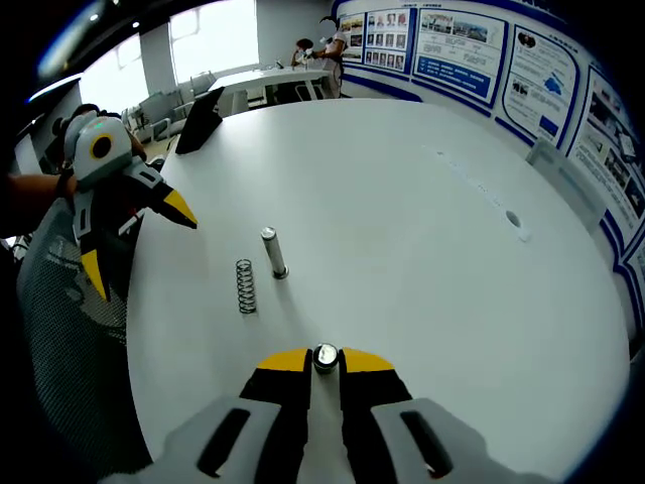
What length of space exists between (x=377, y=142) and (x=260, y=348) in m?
0.416

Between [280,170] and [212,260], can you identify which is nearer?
[212,260]

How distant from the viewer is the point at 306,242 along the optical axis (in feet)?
0.753

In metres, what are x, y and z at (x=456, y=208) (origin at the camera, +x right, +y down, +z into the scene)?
(0.196, -0.061, 0.276)

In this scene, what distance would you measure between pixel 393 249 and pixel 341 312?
93mm

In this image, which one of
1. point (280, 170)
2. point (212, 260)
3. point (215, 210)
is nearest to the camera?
point (212, 260)

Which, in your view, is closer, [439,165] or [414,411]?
[414,411]

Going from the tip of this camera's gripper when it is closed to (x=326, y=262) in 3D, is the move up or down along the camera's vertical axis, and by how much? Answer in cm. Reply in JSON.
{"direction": "up", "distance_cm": 4.7}

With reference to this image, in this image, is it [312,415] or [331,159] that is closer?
[312,415]

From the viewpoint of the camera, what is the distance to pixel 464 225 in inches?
10.02

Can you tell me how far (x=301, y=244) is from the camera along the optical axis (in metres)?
0.228

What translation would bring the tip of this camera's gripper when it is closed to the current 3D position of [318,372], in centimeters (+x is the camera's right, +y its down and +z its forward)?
(-1.0, 3.7, 2.3)

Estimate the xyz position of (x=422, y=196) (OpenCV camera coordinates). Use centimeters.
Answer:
(14.3, -7.8, 28.8)

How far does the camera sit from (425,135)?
0.454 m

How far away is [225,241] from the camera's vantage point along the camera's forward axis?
0.229 meters

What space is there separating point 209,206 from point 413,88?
2.944 meters

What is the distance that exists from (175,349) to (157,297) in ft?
0.223

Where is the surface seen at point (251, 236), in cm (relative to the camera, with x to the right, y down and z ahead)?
(-8.6, -1.3, 23.3)

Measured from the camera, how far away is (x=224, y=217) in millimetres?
253

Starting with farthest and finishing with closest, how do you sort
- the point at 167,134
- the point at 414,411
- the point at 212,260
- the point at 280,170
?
1. the point at 167,134
2. the point at 280,170
3. the point at 212,260
4. the point at 414,411

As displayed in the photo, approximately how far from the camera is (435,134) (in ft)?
1.546

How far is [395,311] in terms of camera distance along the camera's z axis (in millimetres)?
183

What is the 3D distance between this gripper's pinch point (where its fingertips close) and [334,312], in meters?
0.057

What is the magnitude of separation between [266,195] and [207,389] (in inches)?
9.65

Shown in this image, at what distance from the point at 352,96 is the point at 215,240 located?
13.390ft

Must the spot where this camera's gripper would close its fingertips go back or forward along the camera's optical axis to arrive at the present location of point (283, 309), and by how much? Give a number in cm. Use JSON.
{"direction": "forward", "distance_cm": 5.7}

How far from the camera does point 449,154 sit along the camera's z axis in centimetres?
39.6
